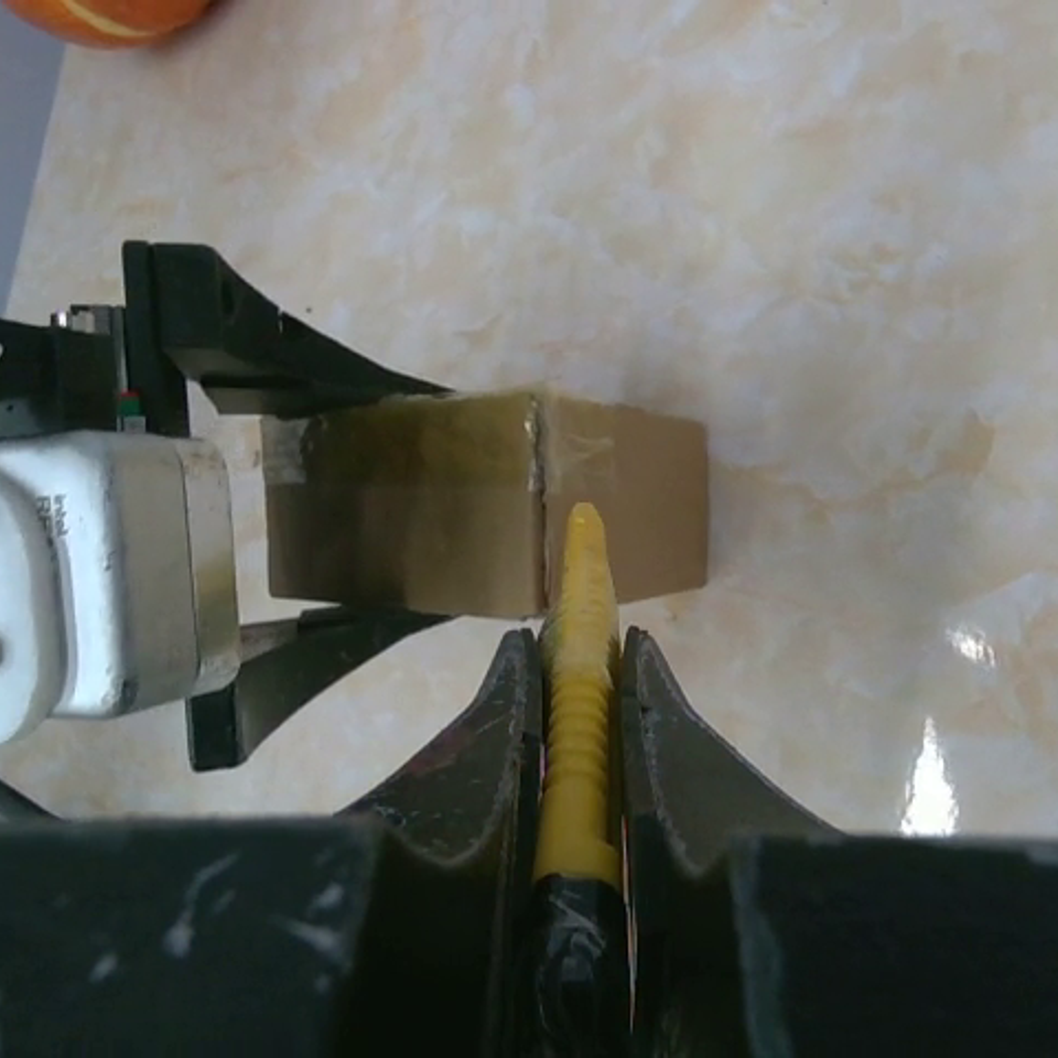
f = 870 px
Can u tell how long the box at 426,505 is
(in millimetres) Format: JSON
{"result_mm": 149}
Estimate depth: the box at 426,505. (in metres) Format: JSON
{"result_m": 0.246}
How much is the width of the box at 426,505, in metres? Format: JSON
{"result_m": 0.060}
